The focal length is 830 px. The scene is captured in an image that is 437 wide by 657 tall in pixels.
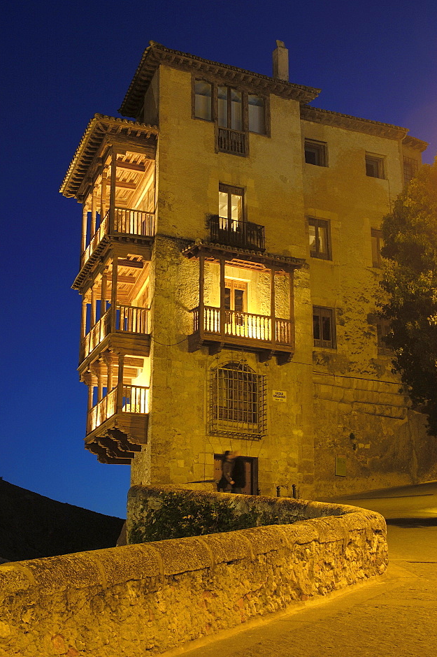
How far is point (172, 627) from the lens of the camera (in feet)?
24.1

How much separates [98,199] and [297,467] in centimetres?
1163

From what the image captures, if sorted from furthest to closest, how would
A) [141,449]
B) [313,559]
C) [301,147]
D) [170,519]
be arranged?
[301,147] → [141,449] → [170,519] → [313,559]

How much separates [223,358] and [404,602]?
55.0ft

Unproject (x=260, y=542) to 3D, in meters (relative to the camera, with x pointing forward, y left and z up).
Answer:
(8.54, -0.43, -2.19)

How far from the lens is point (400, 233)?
68.3ft

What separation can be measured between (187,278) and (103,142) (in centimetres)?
544

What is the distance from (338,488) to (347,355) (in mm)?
4661

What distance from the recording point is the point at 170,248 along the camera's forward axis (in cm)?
2589

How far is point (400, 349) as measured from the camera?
21.5 m

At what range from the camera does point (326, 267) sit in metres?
29.5

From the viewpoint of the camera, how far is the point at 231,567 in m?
8.09

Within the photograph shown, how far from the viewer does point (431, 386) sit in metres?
20.6

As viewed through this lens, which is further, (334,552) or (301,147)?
(301,147)

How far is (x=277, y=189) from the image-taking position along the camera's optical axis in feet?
93.6

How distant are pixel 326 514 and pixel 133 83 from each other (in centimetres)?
2090

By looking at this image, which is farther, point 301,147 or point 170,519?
point 301,147

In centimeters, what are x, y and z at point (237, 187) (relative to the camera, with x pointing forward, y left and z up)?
(2787, -63, 471)

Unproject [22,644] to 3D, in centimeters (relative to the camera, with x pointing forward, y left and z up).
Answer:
(608, 143, -230)

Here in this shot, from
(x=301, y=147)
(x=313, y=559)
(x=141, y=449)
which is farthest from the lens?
(x=301, y=147)

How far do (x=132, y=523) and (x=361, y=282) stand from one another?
1368 cm

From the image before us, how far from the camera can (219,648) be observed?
7.42m

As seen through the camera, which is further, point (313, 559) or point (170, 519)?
point (170, 519)
